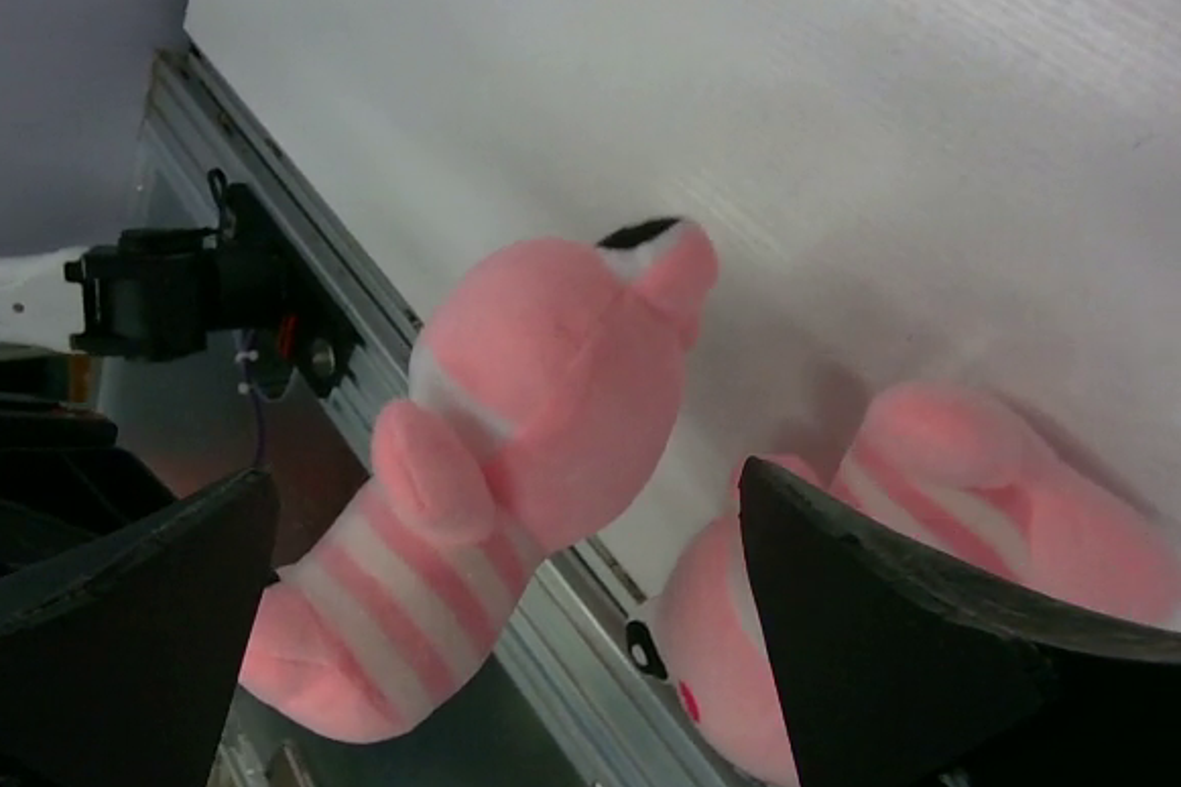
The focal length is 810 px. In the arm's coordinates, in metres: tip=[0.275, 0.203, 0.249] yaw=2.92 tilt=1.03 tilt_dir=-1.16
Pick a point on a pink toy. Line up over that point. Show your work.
Pink toy: at (533, 426)
Spot straight below the gripper: (926, 375)
Gap right in the image ≈ -0.046 m
Gap up in the image ≈ -0.002 m
Image right, in the arm's axes = (cos(yaw), sin(yaw)) = (cos(2.92), sin(2.92)) = (-0.976, 0.220)
Image up, in the arm's axes = (-sin(yaw), cos(yaw)) = (-0.220, -0.976)
Move = gap right × image right + gap up × image up = -0.046 × (-0.976, 0.220) + (-0.002) × (-0.220, -0.976) = (0.045, -0.008) m
Goal = tip + move = (0.275, 0.203) + (0.045, -0.008) = (0.320, 0.195) m
Length of the move = √(0.045² + (-0.008)²) = 0.046 m
Lined up already (within 0.02 m)? 0.046 ≥ 0.02, so no
